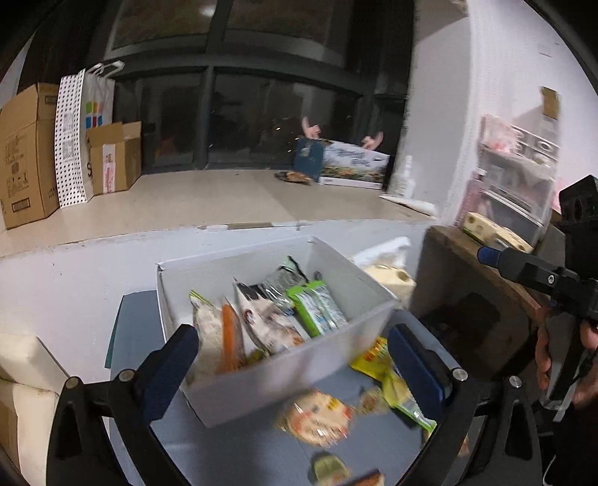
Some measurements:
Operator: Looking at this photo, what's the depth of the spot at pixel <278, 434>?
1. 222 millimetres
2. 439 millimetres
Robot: 1
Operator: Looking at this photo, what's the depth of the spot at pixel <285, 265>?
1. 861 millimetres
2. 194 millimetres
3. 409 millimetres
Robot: 3
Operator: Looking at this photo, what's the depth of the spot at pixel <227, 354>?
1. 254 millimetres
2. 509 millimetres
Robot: 1
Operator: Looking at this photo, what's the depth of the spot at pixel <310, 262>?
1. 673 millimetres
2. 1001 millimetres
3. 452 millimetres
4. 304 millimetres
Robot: 3
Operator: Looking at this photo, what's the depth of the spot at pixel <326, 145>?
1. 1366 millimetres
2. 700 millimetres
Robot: 2
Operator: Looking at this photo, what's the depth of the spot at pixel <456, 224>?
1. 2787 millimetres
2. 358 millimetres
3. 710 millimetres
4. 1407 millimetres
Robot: 3
